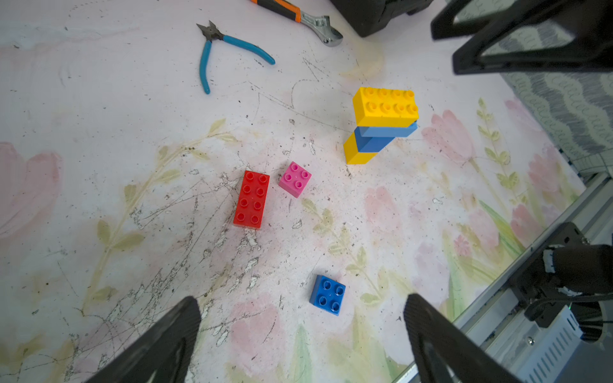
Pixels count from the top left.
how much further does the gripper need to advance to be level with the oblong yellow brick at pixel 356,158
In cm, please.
approx. 23.1 cm
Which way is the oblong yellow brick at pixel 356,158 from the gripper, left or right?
right
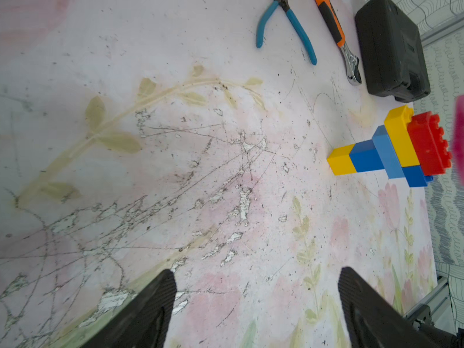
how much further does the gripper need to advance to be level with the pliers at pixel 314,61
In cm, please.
approx. 30.1 cm
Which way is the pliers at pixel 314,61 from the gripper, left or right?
right
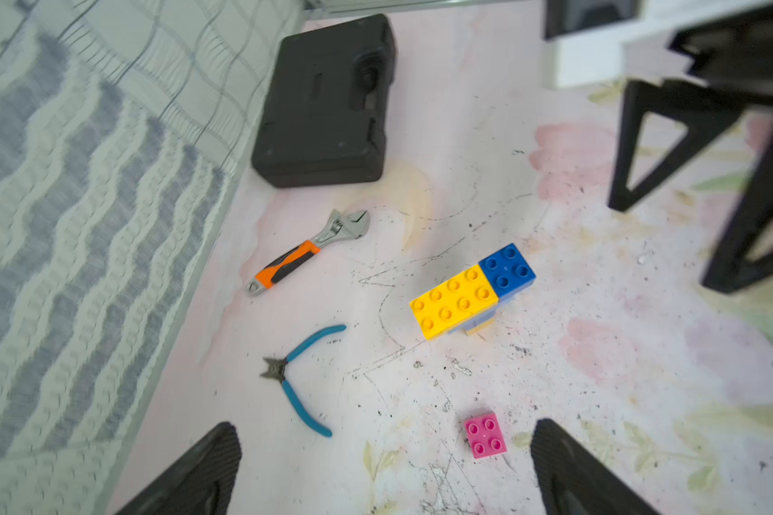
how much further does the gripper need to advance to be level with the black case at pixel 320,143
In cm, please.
approx. 36.8 cm
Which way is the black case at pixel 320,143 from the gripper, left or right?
left
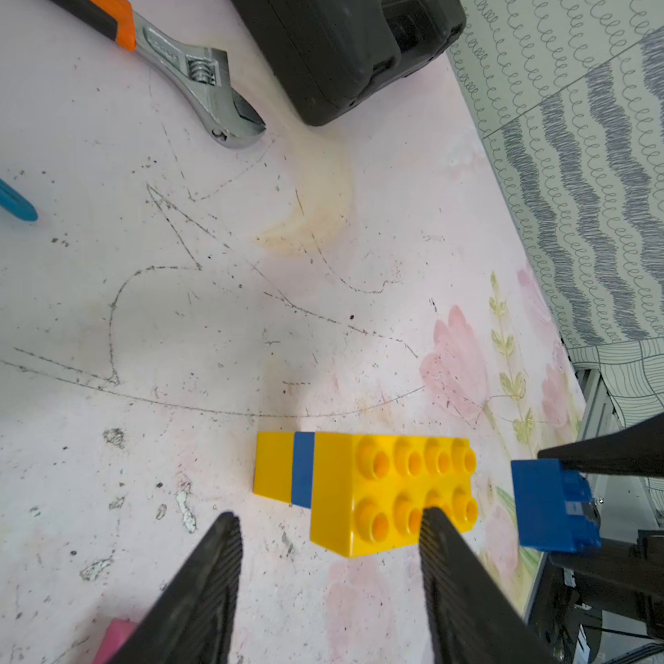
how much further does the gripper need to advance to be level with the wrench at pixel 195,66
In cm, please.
approx. 20.5 cm
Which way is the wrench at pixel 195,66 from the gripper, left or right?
left
